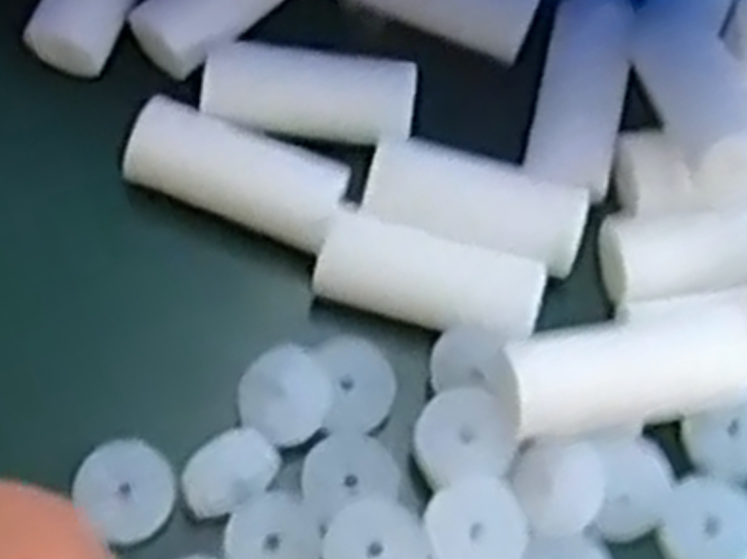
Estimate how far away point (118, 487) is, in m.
0.318
